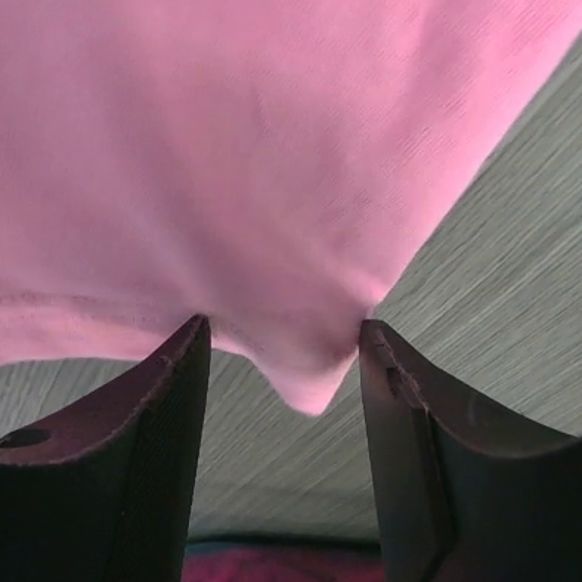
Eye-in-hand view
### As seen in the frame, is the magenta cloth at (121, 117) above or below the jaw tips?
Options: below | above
above

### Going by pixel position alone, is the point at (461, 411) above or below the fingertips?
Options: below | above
below

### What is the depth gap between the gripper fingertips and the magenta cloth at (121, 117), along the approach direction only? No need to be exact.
7 mm

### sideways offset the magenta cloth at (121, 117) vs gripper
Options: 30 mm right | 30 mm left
30 mm left

